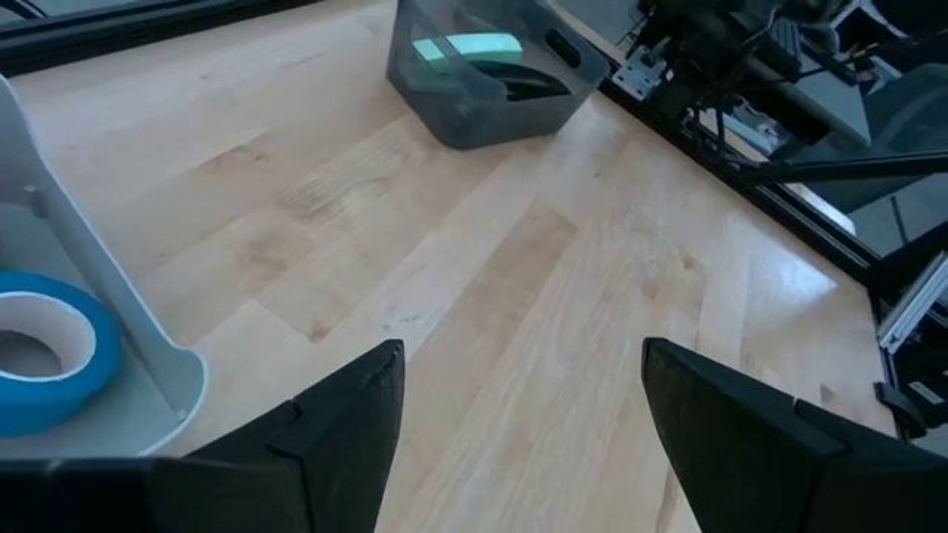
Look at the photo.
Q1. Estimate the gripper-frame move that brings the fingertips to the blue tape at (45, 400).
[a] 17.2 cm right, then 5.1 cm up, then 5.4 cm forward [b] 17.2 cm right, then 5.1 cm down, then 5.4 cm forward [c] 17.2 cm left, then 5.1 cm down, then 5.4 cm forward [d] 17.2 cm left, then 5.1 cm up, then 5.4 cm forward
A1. c

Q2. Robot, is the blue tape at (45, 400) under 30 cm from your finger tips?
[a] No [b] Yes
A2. b

